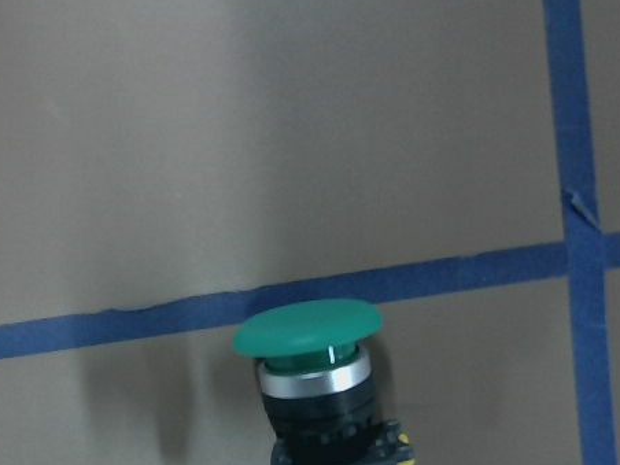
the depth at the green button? 150 mm
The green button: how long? 37 mm
